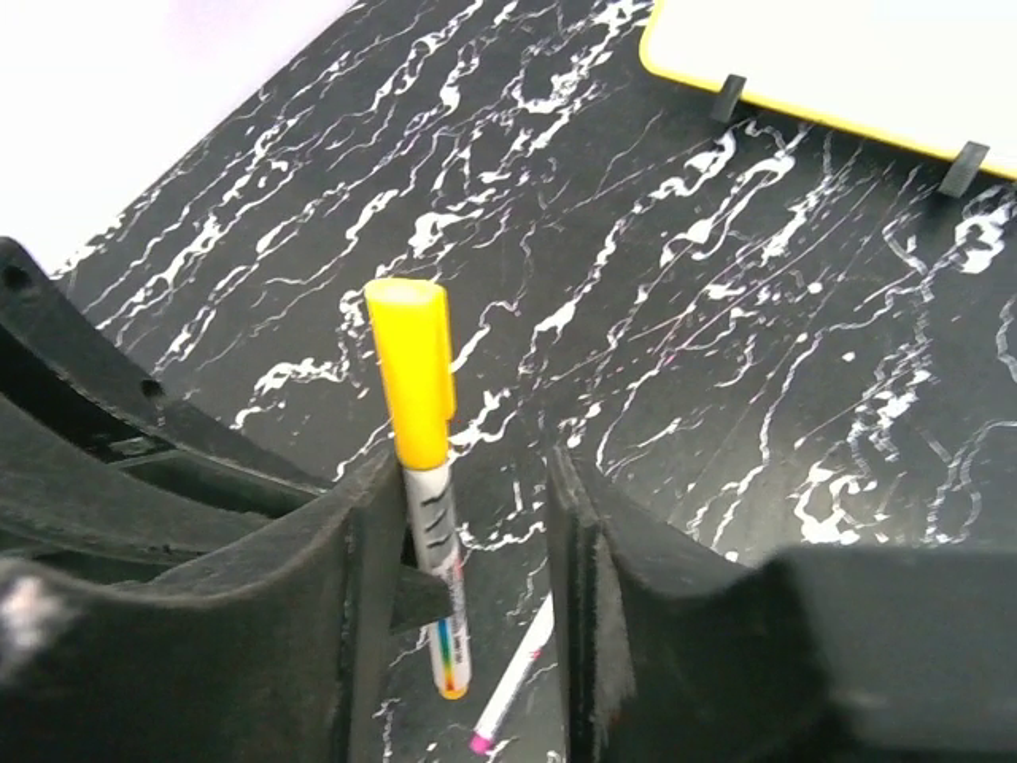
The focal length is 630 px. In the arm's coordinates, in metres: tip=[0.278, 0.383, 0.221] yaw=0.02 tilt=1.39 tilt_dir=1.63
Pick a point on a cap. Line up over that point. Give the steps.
Cap: at (412, 374)
Spot straight below the gripper: (475, 457)
Offset right in the image ~ -0.002 m
Offset up in the image ~ 0.001 m
Image right, in the arm's axes = (cos(yaw), sin(yaw)) = (cos(0.02), sin(0.02)) = (1.000, 0.020)
Image up, in the arm's axes = (-sin(yaw), cos(yaw)) = (-0.020, 1.000)
Move = offset right * image right + offset up * image up = -0.002 * (1.000, 0.020) + 0.001 * (-0.020, 1.000) = (-0.002, 0.001) m
Target = tip + move = (0.278, 0.383) + (-0.002, 0.001) = (0.276, 0.384) m
Length of the move = sqrt((-0.002)**2 + 0.001**2) = 0.002 m
Lined up before moving (within 0.02 m)? 0.002 < 0.02, so yes
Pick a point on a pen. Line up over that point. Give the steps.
Pen: at (437, 557)
Spot straight below the gripper: (475, 457)
Offset right in the image ~ -0.011 m
Offset up in the image ~ -0.021 m
Image right, in the arm's axes = (cos(yaw), sin(yaw)) = (cos(0.02), sin(0.02)) = (1.000, 0.020)
Image up, in the arm's axes = (-sin(yaw), cos(yaw)) = (-0.020, 1.000)
Move = offset right * image right + offset up * image up = -0.011 * (1.000, 0.020) + (-0.021) * (-0.020, 1.000) = (-0.011, -0.021) m
Target = tip + move = (0.278, 0.383) + (-0.011, -0.021) = (0.267, 0.362) m
Length of the move = sqrt((-0.011)**2 + (-0.021)**2) = 0.024 m
Lined up before moving (within 0.02 m)? 0.024 >= 0.02, so no
